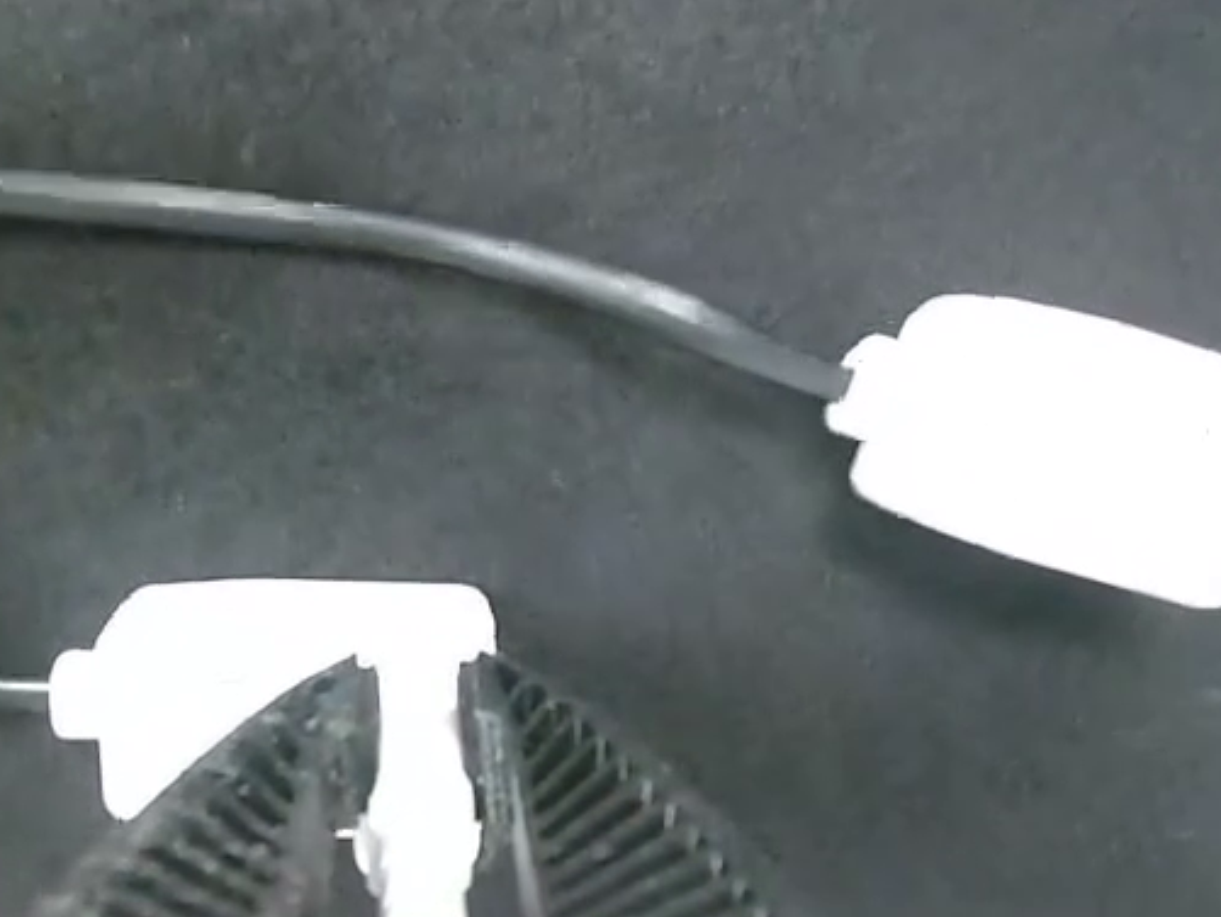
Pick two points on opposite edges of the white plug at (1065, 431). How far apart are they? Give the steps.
Real size ~ 3.2 cm
Endpoints: (1028, 561), (1099, 319)
Apparent size = sqrt((1099 - 1028)**2 + (561 - 319)**2) = 252 px
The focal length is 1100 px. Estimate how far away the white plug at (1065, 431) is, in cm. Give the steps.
Depth = focal length * real size / apparent size = 1100 * 3.2 / 252 = 14.0 cm
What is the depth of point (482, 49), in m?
0.14
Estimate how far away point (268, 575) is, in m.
0.15
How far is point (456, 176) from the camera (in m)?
0.14
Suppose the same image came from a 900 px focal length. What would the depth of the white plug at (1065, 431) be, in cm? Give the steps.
Depth = focal length * real size / apparent size = 900 * 3.2 / 252 = 11.4 cm
